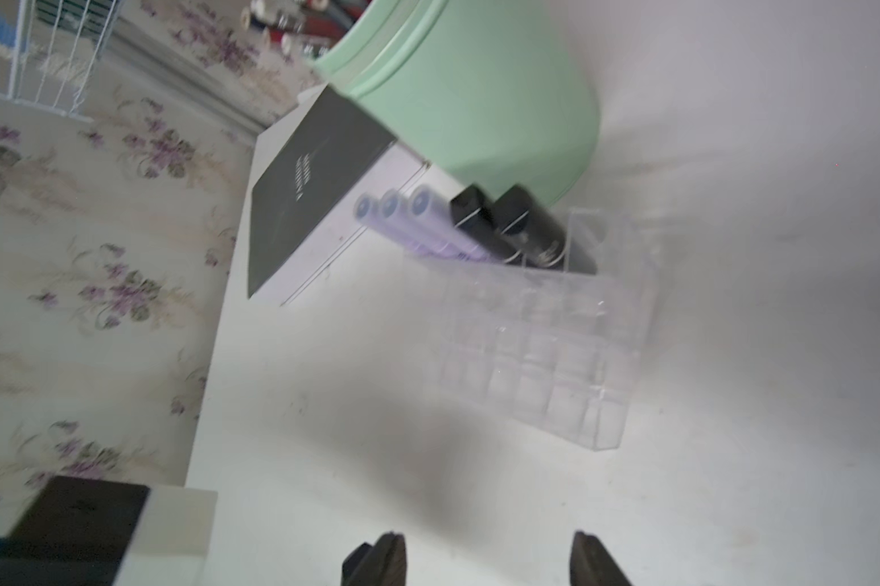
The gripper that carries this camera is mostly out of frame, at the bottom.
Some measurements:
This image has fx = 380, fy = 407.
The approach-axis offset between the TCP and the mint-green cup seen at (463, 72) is 147mm.
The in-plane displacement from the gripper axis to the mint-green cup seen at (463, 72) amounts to 10mm left and 111mm up.
